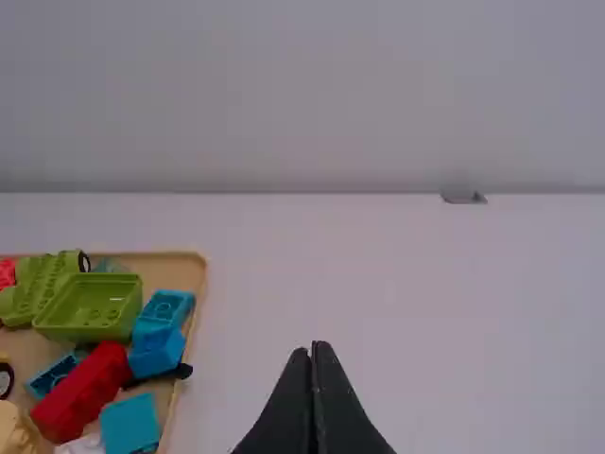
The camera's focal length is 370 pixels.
Operator: distance from camera to the red block located at (82, 393)?
Robot: approximately 25.0 centimetres
Operator: distance from camera to the cyan block located at (130, 423)?
Robot: approximately 24.0 centimetres
Operator: distance from camera to the green block located at (93, 307)?
Robot: approximately 32.0 centimetres
Operator: Q: lateral offset of the cyan block located at (130, 423) from the end effector's fingertips.
Robot: left: 11.8 centimetres
Operator: How far is the red block located at (82, 393) displaced sideways from the gripper fingers?
Robot: left: 15.6 centimetres
Operator: Tell me the sideways offset of the green block located at (93, 307) relative to the end effector.
Robot: left: 19.1 centimetres
